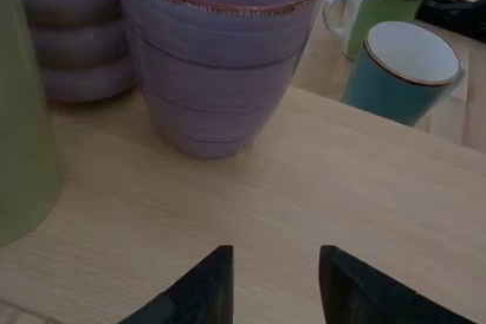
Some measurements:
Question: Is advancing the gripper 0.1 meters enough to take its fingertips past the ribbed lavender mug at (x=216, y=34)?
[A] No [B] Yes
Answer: [B]

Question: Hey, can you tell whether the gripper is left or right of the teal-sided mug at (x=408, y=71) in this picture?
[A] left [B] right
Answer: [A]

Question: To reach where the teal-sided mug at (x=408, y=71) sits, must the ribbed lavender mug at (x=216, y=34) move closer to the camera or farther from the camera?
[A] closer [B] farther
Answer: [B]

